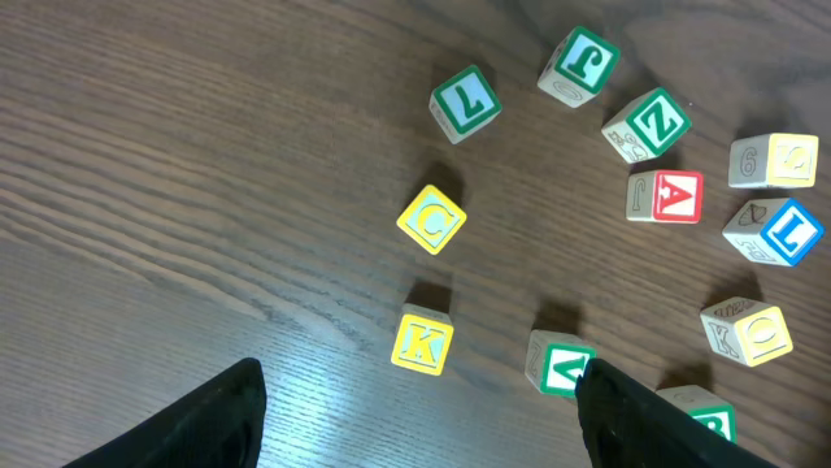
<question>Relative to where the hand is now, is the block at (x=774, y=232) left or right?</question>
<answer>right</answer>
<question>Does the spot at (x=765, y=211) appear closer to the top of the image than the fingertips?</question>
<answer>yes</answer>
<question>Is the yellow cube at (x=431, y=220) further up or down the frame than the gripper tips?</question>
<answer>up</answer>
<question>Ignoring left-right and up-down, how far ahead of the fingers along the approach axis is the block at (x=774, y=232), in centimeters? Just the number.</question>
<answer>15.3</answer>
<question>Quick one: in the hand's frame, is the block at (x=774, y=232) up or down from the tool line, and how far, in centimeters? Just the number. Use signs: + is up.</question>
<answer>-3.6</answer>
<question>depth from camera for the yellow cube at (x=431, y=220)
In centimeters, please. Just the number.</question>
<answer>23.9</answer>
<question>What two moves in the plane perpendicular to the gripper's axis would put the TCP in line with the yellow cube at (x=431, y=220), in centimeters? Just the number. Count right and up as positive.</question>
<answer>(0.7, -2.6)</answer>
